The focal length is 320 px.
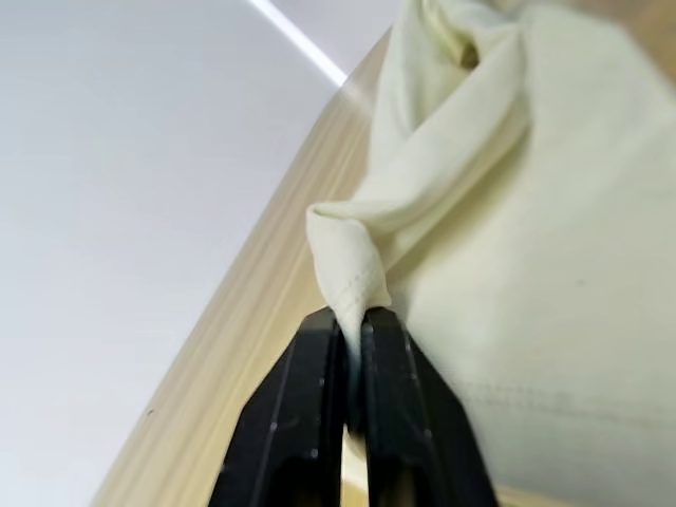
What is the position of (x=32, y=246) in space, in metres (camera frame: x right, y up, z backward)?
(-0.460, 0.038, -0.466)

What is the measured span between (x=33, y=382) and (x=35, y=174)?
30.6cm

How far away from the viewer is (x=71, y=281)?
490mm

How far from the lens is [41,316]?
466mm

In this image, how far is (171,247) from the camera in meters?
0.576

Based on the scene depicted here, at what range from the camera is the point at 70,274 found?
49.0 centimetres

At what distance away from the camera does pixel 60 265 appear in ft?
1.587

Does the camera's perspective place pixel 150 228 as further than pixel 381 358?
Yes

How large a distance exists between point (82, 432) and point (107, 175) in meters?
0.405

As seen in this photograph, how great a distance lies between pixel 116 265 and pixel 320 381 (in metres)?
0.595

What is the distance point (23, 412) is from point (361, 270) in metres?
0.614

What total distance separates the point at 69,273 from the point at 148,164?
8.60 inches

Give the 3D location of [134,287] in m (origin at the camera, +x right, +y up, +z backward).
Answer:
(-0.353, -0.026, -0.537)

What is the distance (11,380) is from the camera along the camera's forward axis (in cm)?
43.8

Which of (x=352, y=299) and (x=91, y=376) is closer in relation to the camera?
(x=352, y=299)

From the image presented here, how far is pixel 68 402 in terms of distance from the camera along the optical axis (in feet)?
1.555

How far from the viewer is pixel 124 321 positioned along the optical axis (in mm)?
525

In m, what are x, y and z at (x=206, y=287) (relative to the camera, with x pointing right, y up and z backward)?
(-0.263, -0.029, -0.606)

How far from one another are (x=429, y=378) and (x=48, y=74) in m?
0.725

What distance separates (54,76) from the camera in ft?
1.625

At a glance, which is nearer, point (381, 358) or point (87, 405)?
point (381, 358)
